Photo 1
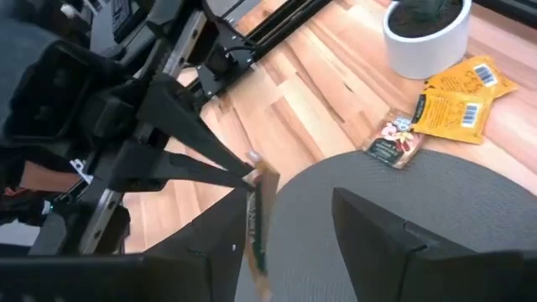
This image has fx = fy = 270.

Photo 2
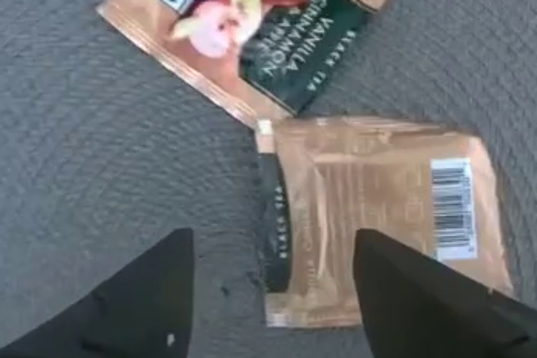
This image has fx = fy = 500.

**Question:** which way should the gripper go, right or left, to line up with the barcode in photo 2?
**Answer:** right

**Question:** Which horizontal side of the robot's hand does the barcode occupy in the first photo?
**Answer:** right

